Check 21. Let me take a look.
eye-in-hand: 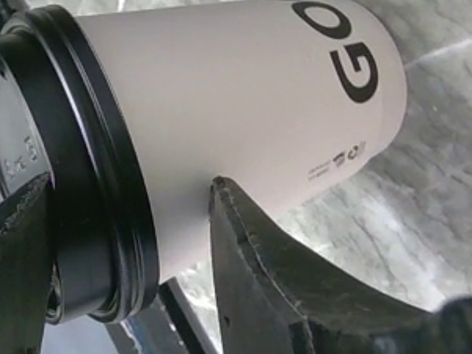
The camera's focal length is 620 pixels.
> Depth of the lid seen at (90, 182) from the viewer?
Roughly 5.2 inches from the viewpoint.
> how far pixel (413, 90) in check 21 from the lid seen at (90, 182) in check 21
I get 4.6 inches.
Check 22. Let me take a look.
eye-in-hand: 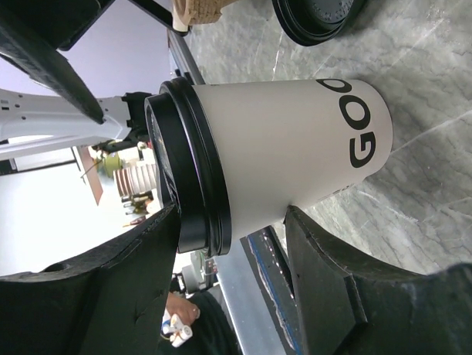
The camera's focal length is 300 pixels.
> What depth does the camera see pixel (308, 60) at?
About 8.6 inches from the camera.
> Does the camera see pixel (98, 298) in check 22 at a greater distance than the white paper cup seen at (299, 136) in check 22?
No
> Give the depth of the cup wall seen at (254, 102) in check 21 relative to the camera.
I'd say 6.3 inches.
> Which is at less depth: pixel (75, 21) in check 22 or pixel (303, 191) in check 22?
Closer: pixel (303, 191) in check 22
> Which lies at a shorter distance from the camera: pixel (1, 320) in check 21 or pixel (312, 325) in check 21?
Pixel (312, 325) in check 21.
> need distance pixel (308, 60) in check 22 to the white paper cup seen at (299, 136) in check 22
Around 4.4 inches, point to point.
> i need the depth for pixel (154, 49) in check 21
About 5.8 inches from the camera.
